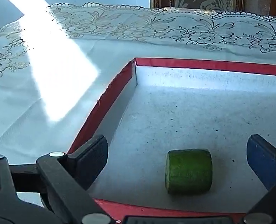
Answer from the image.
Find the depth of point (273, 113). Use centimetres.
Approximately 26.2 cm.
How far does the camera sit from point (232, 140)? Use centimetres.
24.0 cm or so.
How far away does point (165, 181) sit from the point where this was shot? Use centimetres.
20.9 cm.
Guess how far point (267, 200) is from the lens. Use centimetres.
That's 6.9 cm.
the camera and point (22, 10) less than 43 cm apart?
no
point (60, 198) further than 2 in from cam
yes
